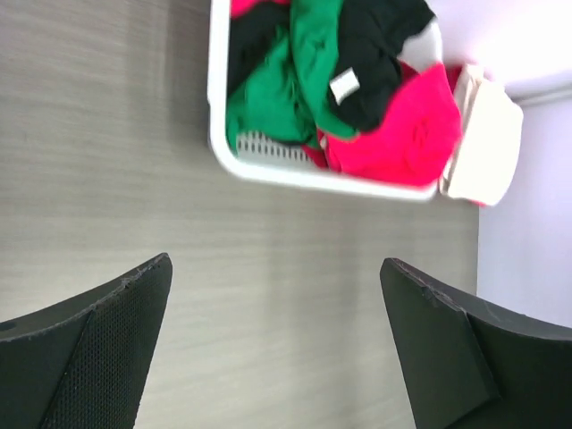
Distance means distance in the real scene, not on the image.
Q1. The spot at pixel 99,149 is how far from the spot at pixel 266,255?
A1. Approximately 22.6 cm.

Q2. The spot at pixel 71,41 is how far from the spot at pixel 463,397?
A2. Approximately 40.5 cm.

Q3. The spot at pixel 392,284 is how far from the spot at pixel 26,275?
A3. Approximately 32.6 cm.

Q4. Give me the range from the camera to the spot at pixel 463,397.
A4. Approximately 8.3 cm.

